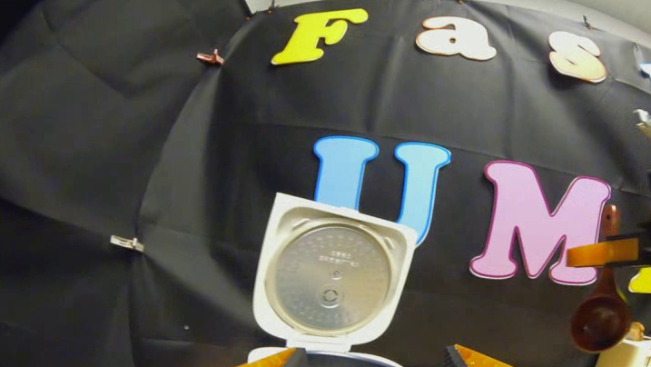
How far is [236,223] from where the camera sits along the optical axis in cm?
75.4

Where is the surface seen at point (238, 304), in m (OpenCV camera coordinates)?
(-0.253, 0.361, 0.708)

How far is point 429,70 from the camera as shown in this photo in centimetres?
71.6

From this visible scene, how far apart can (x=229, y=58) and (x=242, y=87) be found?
0.24m

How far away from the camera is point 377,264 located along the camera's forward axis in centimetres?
42.3

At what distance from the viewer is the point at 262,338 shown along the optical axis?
68.9 cm

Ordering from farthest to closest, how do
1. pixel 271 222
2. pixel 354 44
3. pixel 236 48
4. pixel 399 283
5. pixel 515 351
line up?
pixel 236 48, pixel 354 44, pixel 515 351, pixel 399 283, pixel 271 222

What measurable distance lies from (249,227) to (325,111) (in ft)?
1.31

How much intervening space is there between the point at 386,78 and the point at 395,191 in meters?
0.37

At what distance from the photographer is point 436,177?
24.42 inches

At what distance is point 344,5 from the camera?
3.062 ft

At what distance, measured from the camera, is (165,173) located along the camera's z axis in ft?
2.47

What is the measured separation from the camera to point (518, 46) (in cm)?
66.0

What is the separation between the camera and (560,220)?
497mm

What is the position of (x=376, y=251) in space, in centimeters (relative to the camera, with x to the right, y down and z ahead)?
(7.6, 11.6, 42.4)

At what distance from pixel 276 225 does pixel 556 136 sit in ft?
2.24

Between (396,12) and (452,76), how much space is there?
0.41 meters

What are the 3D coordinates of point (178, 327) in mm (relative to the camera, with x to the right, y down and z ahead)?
(-436, 424, 646)

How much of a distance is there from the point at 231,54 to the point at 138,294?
97.1 cm

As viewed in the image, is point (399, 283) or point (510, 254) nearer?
point (399, 283)

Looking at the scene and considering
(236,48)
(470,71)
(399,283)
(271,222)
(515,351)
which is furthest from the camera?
(236,48)

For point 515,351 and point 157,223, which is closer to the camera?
point 515,351

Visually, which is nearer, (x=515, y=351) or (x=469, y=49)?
(x=515, y=351)
